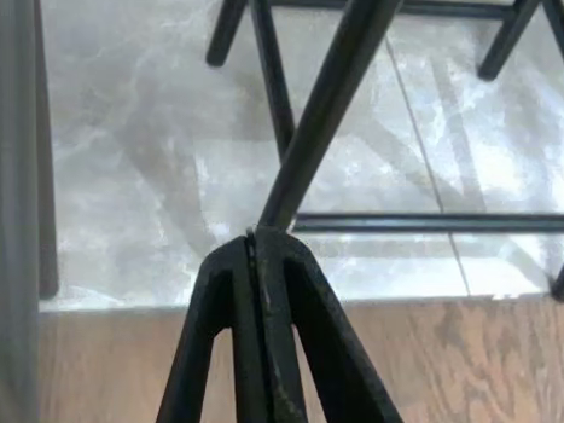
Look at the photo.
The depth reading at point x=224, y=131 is 1.023 metres.
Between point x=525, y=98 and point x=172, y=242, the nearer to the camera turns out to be point x=172, y=242.
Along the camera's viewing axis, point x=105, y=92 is 1.020 metres out.
